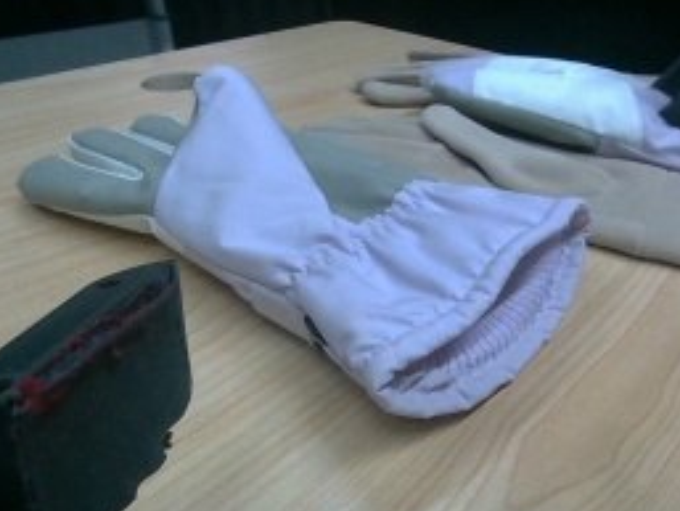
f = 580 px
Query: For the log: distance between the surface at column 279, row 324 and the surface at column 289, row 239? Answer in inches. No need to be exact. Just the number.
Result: 1
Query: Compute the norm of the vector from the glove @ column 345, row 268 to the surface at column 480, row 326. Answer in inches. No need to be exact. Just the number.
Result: 2
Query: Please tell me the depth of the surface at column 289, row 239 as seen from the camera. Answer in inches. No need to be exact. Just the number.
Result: 8
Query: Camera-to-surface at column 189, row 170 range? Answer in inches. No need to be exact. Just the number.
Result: 9
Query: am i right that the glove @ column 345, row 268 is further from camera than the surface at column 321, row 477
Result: yep
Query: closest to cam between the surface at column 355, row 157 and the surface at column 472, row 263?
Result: surface at column 472, row 263
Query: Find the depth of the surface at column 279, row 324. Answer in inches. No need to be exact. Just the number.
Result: 8
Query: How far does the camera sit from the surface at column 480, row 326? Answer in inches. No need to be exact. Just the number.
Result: 7
